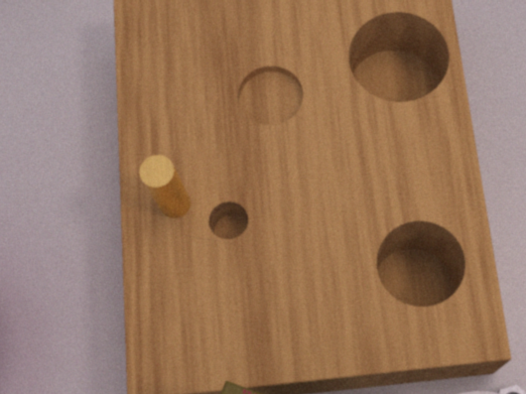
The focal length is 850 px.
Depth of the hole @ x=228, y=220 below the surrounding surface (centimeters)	2.0
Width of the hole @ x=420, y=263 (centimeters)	4.4
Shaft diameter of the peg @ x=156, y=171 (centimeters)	1.6
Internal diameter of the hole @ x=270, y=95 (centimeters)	3.4
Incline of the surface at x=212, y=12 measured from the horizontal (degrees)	0
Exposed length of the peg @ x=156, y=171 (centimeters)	4.5
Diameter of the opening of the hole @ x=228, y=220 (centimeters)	2.0
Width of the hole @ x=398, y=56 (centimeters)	5.4
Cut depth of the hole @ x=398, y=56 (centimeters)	4.2
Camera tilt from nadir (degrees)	20
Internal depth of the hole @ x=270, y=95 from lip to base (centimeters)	0.7
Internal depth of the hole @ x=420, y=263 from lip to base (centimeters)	5.1
